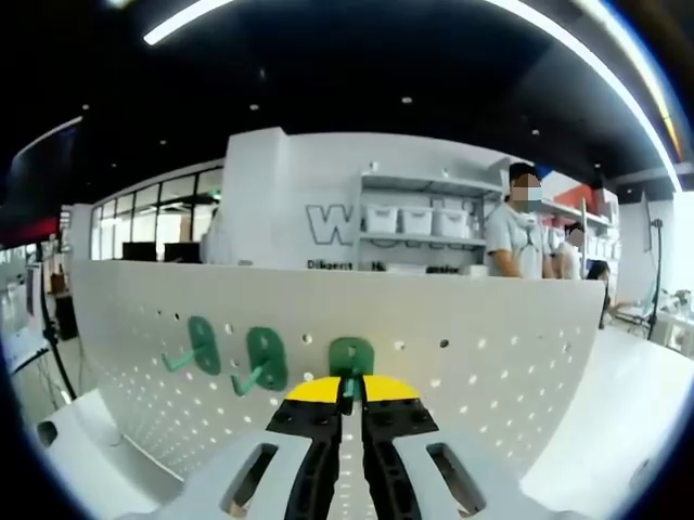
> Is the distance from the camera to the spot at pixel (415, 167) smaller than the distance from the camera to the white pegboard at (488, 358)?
No
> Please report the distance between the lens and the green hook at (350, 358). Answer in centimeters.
12.1 centimeters
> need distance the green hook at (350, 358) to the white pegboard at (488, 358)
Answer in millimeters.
86 millimeters
